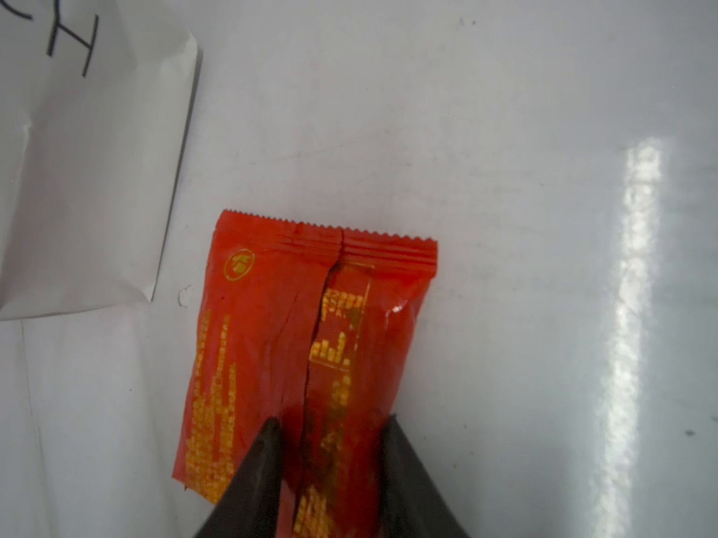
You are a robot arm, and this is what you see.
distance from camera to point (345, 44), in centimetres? Somewhere near 11.3 centimetres.
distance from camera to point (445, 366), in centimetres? Somewhere near 9.7 centimetres.
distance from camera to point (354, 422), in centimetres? Somewhere near 8.4 centimetres.
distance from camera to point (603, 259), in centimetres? Somewhere near 8.6 centimetres.
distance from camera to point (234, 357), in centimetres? Somewhere near 9.8 centimetres.
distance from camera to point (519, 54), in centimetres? Somewhere near 9.4 centimetres.
